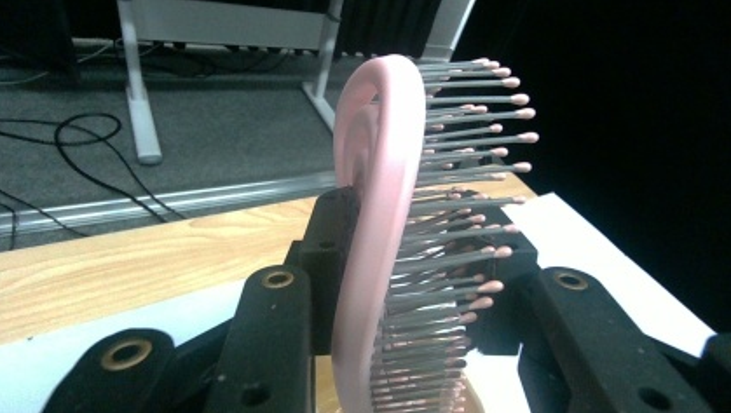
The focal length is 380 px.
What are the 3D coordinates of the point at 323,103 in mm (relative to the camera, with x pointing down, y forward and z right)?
(-468, 1723, -191)

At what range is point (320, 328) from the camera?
82 mm

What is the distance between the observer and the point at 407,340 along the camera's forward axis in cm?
8.2

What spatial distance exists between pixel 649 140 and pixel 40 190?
159.7 centimetres

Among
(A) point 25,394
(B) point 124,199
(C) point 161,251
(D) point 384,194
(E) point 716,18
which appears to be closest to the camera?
(D) point 384,194

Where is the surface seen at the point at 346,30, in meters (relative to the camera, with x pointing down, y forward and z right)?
(-0.980, 2.103, -0.107)

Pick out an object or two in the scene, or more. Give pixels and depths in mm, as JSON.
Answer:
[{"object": "brush", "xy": [381, 189], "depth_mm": 65}]

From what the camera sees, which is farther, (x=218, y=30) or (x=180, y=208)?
(x=218, y=30)

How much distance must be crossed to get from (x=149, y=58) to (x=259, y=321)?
201.3 cm

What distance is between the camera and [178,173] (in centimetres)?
124.4

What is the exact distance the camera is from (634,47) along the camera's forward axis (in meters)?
0.89

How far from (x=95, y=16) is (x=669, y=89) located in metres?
2.00

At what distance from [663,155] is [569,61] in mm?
361

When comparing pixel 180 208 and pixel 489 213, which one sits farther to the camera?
pixel 180 208

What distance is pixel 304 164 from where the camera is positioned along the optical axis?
1.44 m

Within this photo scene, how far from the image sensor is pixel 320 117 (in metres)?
1.70

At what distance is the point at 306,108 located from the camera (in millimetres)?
1727

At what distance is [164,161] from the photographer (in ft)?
4.15
